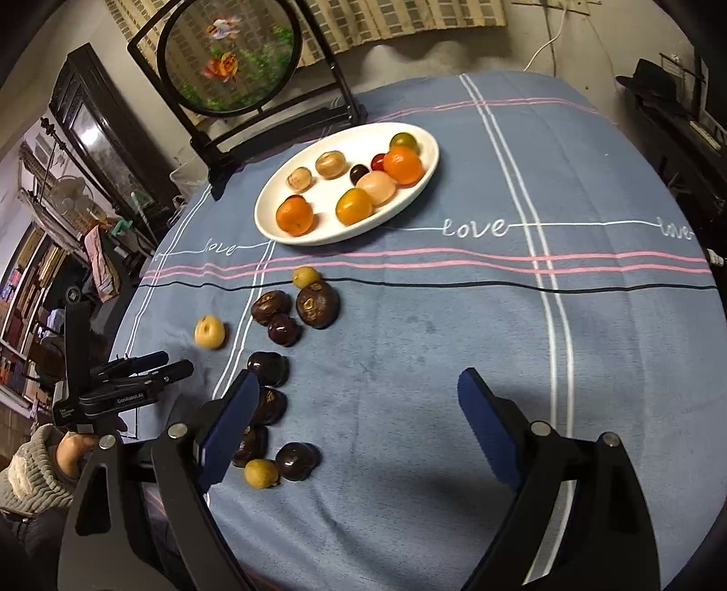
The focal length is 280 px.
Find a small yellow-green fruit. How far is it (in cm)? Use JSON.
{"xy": [306, 276], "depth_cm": 27.3}
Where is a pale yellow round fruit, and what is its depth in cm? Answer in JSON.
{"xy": [209, 332], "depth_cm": 28.6}
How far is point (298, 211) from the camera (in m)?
0.30
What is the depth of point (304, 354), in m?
0.25
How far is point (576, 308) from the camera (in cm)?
17.0
